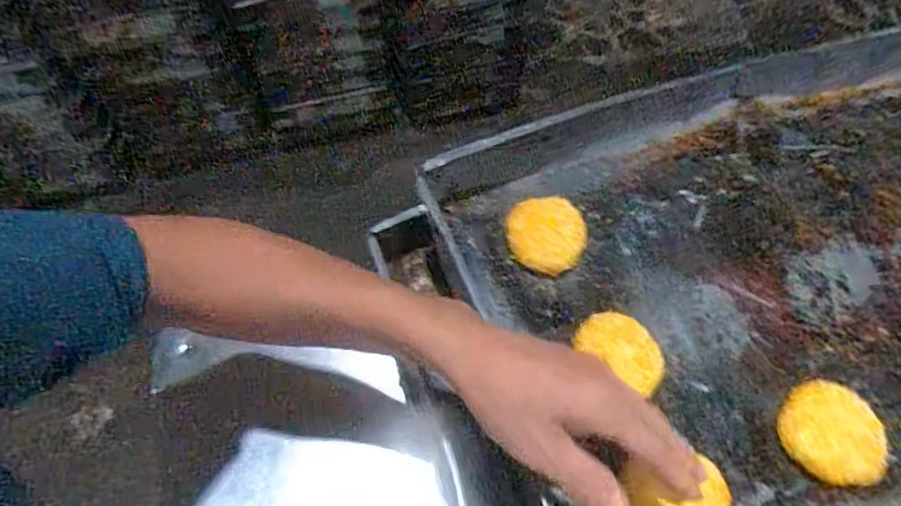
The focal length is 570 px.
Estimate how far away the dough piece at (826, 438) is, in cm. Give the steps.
Opposite edges: (776, 432), (886, 432)
Physical size ≈ 7.7 cm
Size in pixels = 886 − 776 = 110 px
Distance = focal length × physical size ÷ size in pixels = 570 × 7.7 ÷ 110 = 39.9 cm
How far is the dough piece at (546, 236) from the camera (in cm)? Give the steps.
Opposite edges: (505, 235), (588, 235)
Physical size ≈ 6.9 cm
Size in pixels = 588 − 505 = 83 px
Distance = focal length × physical size ÷ size in pixels = 570 × 6.9 ÷ 83 = 47.4 cm
